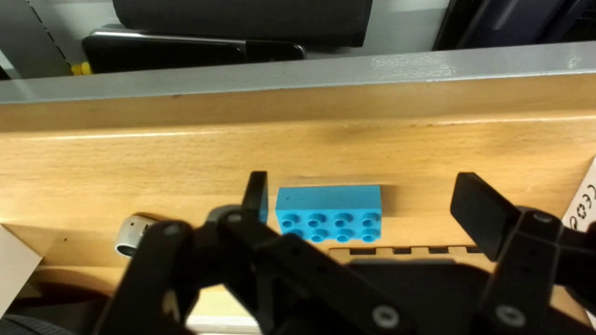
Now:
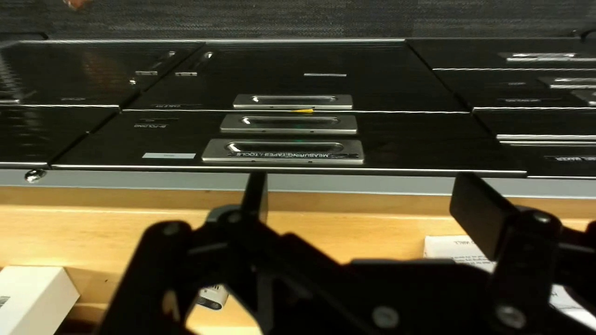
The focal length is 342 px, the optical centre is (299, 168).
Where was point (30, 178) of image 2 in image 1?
out of view
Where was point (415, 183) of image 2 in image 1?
[558, 55]
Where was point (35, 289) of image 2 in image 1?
out of view
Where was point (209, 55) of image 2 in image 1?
out of view
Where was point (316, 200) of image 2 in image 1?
[369, 98]
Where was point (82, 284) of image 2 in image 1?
[39, 244]
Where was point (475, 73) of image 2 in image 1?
out of view
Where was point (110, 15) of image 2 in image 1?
out of view
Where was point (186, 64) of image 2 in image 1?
out of view
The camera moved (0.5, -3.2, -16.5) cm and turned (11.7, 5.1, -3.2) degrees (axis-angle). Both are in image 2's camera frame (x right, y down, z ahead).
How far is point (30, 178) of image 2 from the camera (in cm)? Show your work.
In image 1: out of view, so can't triangulate
Estimated depth ~ 42.4 cm
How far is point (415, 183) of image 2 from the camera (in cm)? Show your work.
In image 1: (558, 55)
Lens distortion: small
Corrected for the turn = (558, 55) rotated by (-11.7, -5.1, 3.2) degrees = (508, 145)
Disparity in x = 508 - 415 = 93 px
Pixels from centre = 508 - 299 = 209 px
Depth = (focal length * move right - pixels from centre * move ahead) / disparity = (342 * 0.5 - 209 * (-16.5)) / 93 = (171 - (-3448.5)) / 93 = 3619.5 / 93 = 38.9 cm
